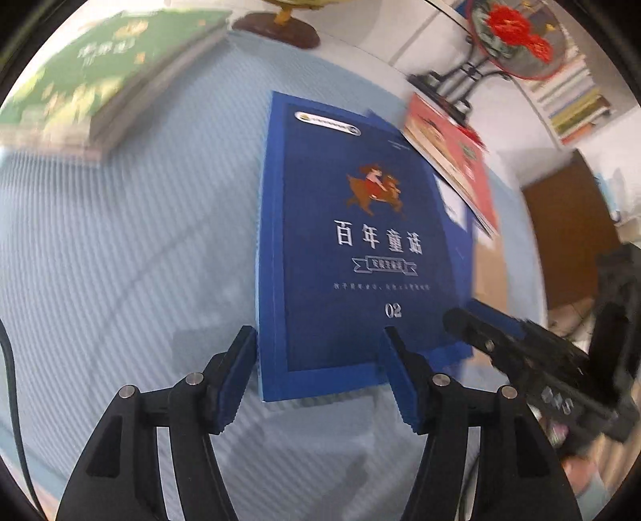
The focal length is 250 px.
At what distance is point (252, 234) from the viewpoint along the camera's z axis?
0.447ft

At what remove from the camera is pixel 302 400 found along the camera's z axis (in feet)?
0.40

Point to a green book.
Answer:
(119, 72)

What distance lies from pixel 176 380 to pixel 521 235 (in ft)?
1.70

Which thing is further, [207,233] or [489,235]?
[489,235]

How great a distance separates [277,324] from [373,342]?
2.29 inches

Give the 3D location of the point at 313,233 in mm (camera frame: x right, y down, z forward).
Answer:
(-3, -20, 146)

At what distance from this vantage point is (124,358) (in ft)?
0.29

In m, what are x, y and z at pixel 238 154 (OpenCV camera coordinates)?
(-0.052, -0.074, 0.145)

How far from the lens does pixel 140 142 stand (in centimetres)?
11.8

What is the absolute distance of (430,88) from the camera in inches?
13.62

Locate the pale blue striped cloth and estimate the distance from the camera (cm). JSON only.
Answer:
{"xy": [140, 240], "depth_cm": 10.8}

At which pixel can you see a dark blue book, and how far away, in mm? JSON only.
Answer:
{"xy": [360, 249], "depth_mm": 155}

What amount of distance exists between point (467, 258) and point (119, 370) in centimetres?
27.5

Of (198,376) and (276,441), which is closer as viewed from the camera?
(198,376)

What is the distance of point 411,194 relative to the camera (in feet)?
0.63

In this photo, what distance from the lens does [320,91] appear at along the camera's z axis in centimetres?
20.0

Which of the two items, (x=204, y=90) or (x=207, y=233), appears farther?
(x=204, y=90)

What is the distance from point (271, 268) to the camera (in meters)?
0.13
